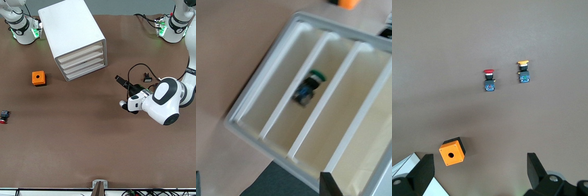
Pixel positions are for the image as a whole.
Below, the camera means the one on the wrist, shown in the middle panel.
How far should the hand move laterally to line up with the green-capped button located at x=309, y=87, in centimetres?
8.8 centimetres to the right

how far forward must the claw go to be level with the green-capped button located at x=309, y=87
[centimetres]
about 26.7 centimetres

